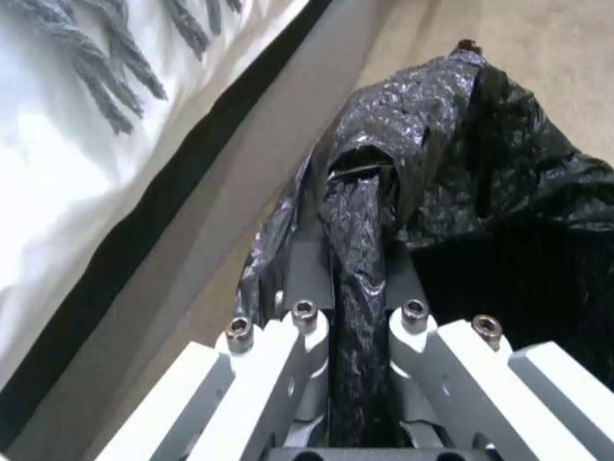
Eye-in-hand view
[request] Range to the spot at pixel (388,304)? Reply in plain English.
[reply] I'd say 98 millimetres.
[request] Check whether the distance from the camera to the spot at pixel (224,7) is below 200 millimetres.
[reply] no
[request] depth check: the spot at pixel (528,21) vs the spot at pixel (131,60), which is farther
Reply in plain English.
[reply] The spot at pixel (528,21), by depth.
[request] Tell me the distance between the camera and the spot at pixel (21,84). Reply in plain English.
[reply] It's 246 millimetres away.
